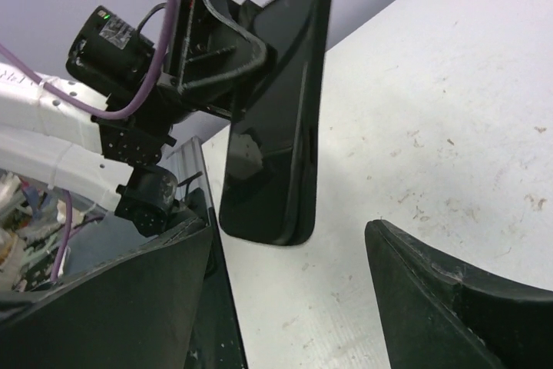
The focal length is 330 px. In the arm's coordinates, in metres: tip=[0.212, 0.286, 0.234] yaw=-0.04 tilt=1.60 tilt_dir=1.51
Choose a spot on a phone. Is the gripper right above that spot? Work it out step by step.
Phone: at (267, 211)
Spot straight below the gripper: (417, 353)
Error right in the picture ≈ -0.020 m
Error up in the picture ≈ 0.024 m
Picture right, in the arm's axes = (cos(yaw), sin(yaw)) = (cos(-0.04), sin(-0.04)) = (0.999, -0.040)
Picture up, in the arm's axes = (-sin(yaw), cos(yaw)) = (0.040, 0.999)
Move = error right · picture right + error up · picture up = -0.020 · (0.999, -0.040) + 0.024 · (0.040, 0.999) = (-0.019, 0.025) m
Target = tip + move = (0.212, 0.286) + (-0.019, 0.025) = (0.193, 0.311) m
Length of the move = √((-0.019)² + 0.025²) = 0.031 m
Lined up (within 0.02 m)? 0.031 ≥ 0.02, so no
